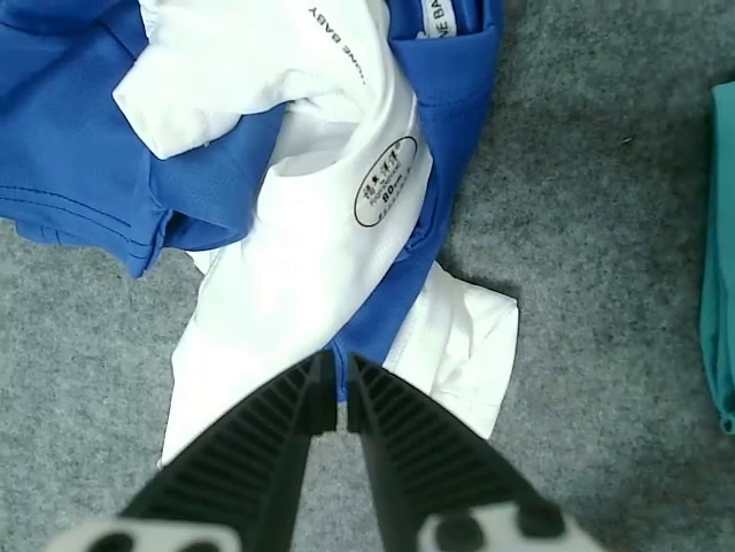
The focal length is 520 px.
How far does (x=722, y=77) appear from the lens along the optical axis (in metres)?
0.211

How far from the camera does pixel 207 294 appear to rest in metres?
0.194

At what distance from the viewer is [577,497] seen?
0.250m

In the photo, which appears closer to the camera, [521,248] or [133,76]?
[133,76]

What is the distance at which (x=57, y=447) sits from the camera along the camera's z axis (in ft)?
0.919

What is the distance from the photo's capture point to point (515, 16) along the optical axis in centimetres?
21.8

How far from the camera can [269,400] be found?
0.111 metres

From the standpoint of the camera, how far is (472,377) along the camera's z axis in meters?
0.236

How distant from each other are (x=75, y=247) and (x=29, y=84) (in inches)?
3.35

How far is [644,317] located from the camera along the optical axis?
0.233 m

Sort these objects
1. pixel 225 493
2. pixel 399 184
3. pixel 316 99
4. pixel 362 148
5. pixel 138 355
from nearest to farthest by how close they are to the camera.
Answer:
pixel 225 493 → pixel 362 148 → pixel 399 184 → pixel 316 99 → pixel 138 355

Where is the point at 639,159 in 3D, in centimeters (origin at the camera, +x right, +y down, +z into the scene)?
(11.6, -5.0, 22.1)

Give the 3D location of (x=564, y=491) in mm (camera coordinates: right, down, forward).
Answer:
(95, 102, 250)

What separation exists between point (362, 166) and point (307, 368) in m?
0.067

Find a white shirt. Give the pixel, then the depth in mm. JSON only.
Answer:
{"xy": [311, 254], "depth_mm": 172}

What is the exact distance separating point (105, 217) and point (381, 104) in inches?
5.63

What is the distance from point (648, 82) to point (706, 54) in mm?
25

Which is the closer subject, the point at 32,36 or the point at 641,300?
the point at 32,36

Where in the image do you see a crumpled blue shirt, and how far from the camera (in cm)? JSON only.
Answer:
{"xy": [69, 173], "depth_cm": 22.2}
